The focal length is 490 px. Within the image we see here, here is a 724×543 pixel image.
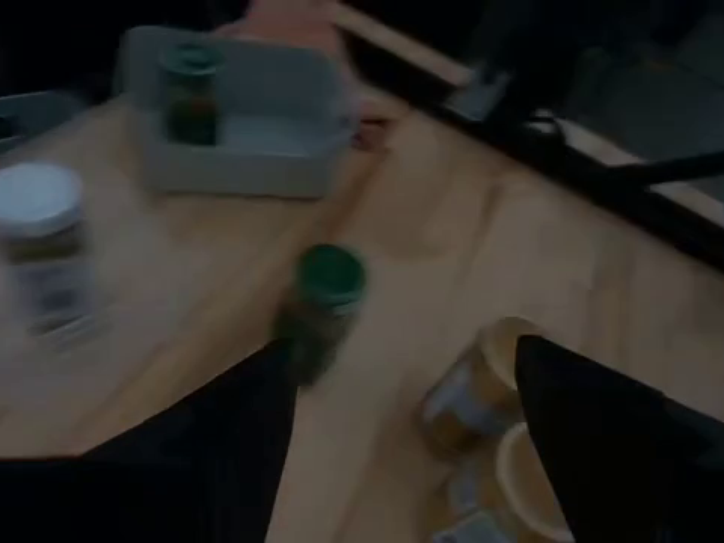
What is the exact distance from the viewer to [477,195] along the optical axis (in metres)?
0.56

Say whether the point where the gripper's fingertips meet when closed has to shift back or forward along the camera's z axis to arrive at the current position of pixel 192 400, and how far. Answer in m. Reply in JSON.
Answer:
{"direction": "back", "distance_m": 0.037}

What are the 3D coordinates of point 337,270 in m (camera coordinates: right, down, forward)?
(-0.015, 0.000, 0.292)

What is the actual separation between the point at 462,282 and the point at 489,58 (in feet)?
1.44

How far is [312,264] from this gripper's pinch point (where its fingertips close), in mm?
188

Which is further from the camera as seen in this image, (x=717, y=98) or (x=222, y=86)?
(x=717, y=98)

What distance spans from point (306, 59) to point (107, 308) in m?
0.31

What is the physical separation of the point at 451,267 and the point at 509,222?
11.9cm

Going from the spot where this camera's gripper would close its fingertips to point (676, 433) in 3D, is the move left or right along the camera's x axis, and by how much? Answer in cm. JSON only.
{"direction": "right", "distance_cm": 3.1}

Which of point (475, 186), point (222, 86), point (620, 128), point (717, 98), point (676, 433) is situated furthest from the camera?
point (717, 98)

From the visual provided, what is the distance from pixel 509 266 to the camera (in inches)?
19.83

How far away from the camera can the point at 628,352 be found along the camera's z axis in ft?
1.56

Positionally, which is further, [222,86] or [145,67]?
[222,86]

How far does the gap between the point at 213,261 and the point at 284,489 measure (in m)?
0.19

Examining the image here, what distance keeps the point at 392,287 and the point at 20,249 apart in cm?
27.8

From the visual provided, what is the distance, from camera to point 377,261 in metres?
0.46

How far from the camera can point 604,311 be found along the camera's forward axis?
1.650 feet

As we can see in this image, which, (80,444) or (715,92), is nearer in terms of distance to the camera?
(80,444)

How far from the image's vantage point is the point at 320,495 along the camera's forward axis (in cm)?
31.1

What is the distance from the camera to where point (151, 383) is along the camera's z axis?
32.5 cm

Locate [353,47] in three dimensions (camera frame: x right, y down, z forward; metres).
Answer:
(-0.012, -0.313, 0.683)

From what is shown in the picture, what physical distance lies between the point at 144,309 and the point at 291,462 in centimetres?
15.4

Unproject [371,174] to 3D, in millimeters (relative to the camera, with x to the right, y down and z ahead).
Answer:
(11, -106, 533)

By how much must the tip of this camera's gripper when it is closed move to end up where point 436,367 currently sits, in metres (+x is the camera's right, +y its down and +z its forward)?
(0.051, 0.058, 0.289)

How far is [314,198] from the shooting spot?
1.581ft

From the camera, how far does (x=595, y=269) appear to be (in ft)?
1.78

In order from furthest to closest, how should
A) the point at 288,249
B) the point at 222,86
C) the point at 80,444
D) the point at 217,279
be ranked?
the point at 222,86
the point at 288,249
the point at 217,279
the point at 80,444
